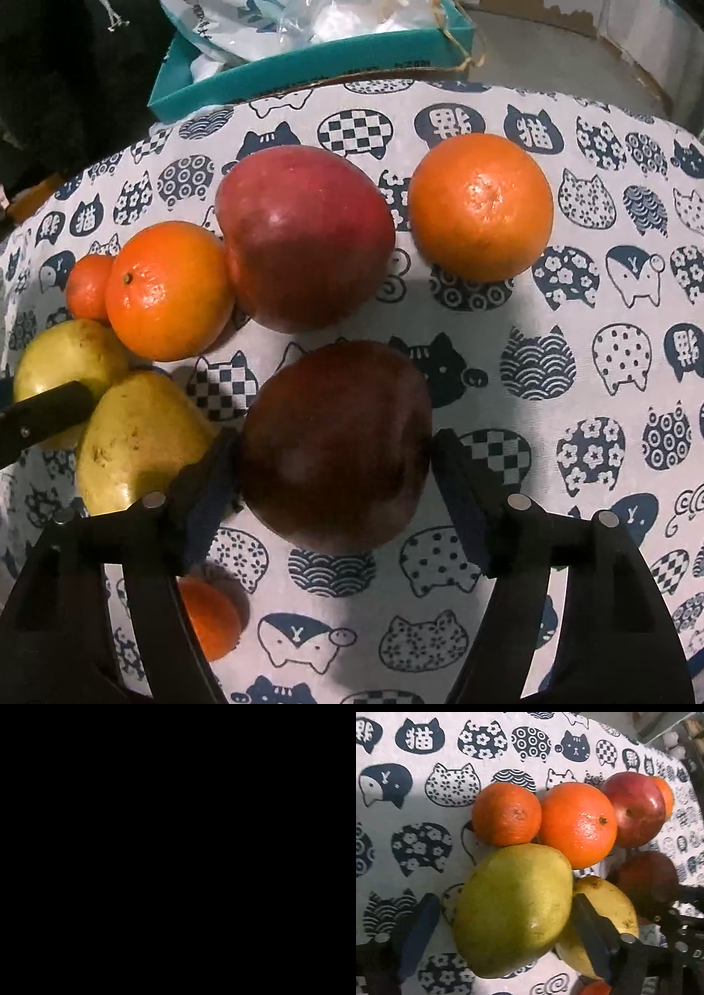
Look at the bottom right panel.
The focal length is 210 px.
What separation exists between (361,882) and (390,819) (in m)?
0.044

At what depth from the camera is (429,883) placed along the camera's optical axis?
0.385 feet

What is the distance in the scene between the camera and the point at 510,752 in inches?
6.24

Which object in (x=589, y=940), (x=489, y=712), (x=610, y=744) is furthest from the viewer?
(x=610, y=744)

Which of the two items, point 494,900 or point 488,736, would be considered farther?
point 488,736

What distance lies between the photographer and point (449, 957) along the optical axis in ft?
0.379

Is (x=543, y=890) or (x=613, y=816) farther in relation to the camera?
(x=613, y=816)

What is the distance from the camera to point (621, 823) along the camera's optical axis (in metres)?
0.167

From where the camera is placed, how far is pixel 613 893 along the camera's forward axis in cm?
13.7

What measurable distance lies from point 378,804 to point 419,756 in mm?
47

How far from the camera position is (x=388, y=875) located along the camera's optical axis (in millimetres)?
101

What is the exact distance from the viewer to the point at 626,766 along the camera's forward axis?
9.35 inches

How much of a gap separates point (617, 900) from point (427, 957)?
0.130 meters

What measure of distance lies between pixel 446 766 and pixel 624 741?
0.234m

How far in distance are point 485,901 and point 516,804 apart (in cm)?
5.9

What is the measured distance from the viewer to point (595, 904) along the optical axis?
127 mm

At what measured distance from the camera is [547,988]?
151mm

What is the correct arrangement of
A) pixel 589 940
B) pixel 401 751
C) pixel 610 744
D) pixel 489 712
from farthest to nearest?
1. pixel 610 744
2. pixel 489 712
3. pixel 401 751
4. pixel 589 940

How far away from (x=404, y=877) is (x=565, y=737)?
0.629ft

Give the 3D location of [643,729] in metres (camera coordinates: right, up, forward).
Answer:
(0.818, 0.815, 1.073)

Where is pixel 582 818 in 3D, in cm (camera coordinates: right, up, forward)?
(3.4, 2.2, 13.0)

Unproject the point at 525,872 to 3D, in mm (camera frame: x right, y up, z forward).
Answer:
(-2, -9, 94)
